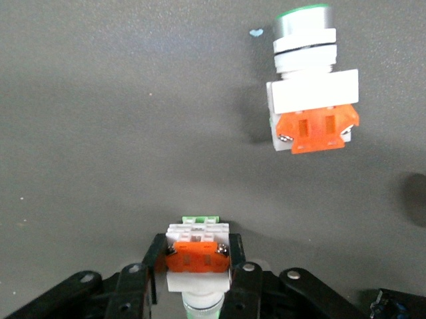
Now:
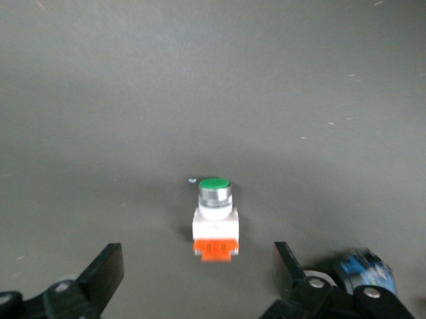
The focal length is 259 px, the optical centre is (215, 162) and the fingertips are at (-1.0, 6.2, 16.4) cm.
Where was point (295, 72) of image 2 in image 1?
out of view
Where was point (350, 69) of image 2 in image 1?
out of view
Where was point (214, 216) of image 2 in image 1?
[308, 68]
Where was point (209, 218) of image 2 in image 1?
[298, 75]
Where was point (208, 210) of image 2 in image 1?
[295, 57]
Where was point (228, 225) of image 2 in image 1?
[337, 79]
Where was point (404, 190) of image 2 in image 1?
out of view
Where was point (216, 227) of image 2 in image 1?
[314, 85]
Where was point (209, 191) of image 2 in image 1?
[296, 15]
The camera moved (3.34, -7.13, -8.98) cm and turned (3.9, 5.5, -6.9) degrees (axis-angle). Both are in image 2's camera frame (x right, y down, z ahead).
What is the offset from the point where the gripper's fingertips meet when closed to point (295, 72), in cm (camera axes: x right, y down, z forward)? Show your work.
Match in image 1: out of view, so can't triangulate
Depth: about 20.2 cm
Right of the camera: about 6.4 cm
Down from the camera: about -7.1 cm
From the fingertips = (right, down, depth) - fingertips = (6.4, -7.1, 20.2) - (-1.0, 6.2, 16.4) = (7.4, -13.3, 3.8) cm
If I closed now, would that point be between the fingertips? no
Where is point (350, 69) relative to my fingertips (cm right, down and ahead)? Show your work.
Match in image 1: out of view, so can't triangulate
Depth: about 20.0 cm
Right of the camera: about 10.6 cm
Down from the camera: about -7.3 cm
From the fingertips = (right, down, depth) - fingertips = (10.6, -7.3, 20.0) - (-1.0, 6.2, 16.4) = (11.6, -13.5, 3.6) cm
If I closed now, would that point be between the fingertips? no
